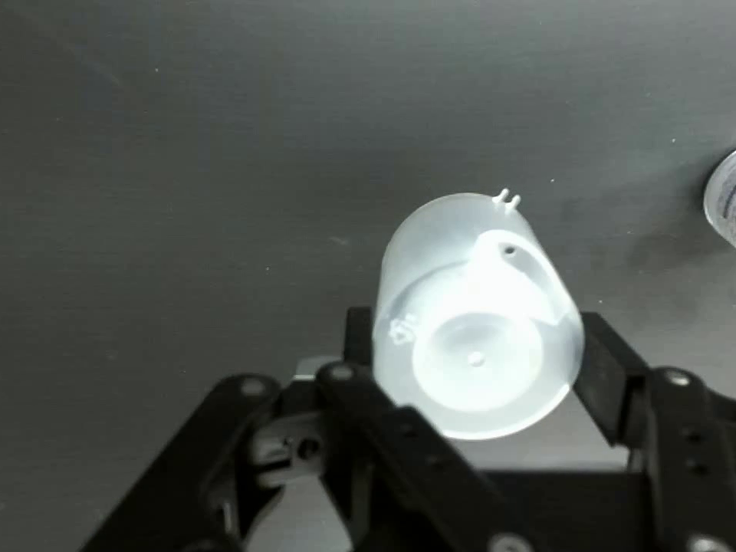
### From the surface at (584, 382), how far is the surface at (625, 66) (cm)? Return JSON.
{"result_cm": 21.0}

### From the surface at (473, 315), how far is the surface at (93, 64) (cm)? Return JSON.
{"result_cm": 28.1}

### From the surface at (397, 157), how far is the surface at (606, 309) (cm)? Return JSON.
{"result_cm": 16.7}

### which is deeper the surface at (397, 157) or the surface at (584, 382)
Return JSON.
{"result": "surface at (397, 157)"}

### The surface at (606, 309) closer than 20 centimeters to the lens? Return JSON.
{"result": false}

### Taking the surface at (473, 315) as the closer one, how much farther is the surface at (120, 172) (cm)? Return JSON.
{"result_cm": 20.2}

### The surface at (625, 66) is less than 40 centimeters from camera, true? Return JSON.
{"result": true}

